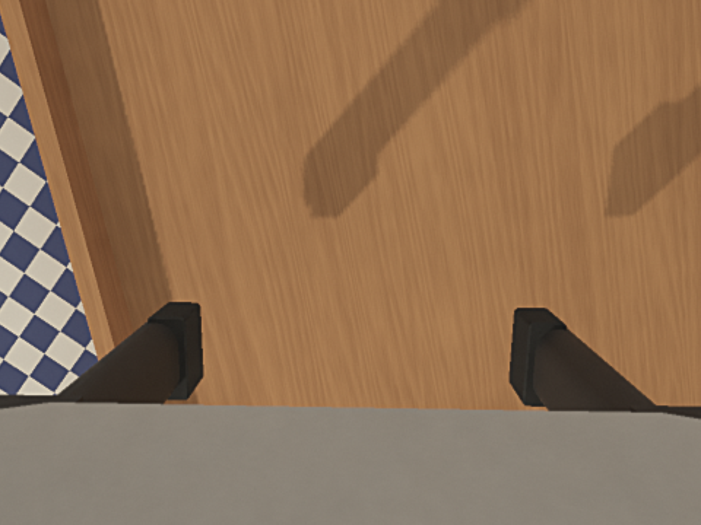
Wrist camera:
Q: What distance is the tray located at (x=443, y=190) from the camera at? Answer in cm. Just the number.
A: 18.5
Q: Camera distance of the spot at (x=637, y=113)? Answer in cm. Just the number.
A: 18.0
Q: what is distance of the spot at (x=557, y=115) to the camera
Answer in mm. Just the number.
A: 181
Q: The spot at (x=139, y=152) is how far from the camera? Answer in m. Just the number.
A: 0.183
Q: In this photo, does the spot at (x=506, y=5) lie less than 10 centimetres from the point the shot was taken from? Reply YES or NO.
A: NO
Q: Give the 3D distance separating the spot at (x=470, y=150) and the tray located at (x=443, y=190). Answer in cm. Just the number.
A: 1.6
